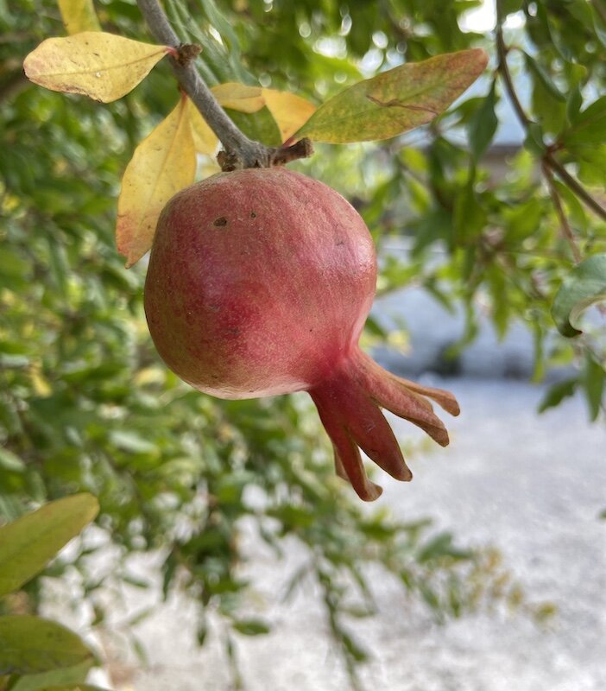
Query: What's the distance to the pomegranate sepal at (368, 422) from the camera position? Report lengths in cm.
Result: 30.0
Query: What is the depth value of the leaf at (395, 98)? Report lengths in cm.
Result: 29.5
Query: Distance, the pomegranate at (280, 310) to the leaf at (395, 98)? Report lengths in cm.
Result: 7.0
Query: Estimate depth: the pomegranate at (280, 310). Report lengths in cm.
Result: 27.4
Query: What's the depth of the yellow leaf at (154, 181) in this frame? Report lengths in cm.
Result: 32.1
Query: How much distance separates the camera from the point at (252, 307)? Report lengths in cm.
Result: 27.2
